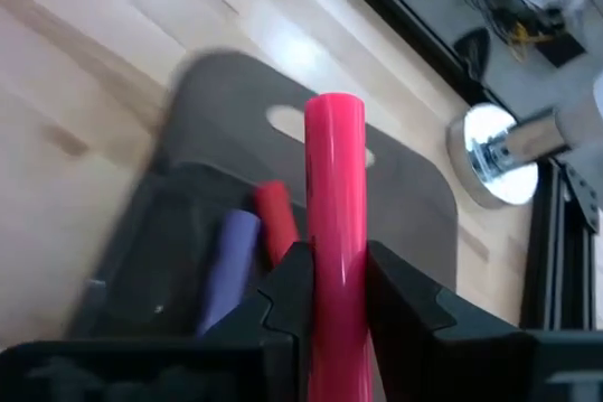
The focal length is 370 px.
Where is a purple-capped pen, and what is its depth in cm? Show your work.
Location: (225, 284)
Edge pixels: (211, 271), (247, 280)
Size in pixels = sqrt((247 - 211)^2 + (280 - 271)^2) = 37 px
Physical size: about 1.8 cm
Depth = focal length * physical size / size in pixels = 370 * 1.8 / 37 = 18.0 cm
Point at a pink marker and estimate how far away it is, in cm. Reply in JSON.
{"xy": [339, 379], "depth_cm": 9.0}
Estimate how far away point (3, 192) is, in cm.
15.7
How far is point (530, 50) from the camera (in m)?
2.586
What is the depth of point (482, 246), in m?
0.310
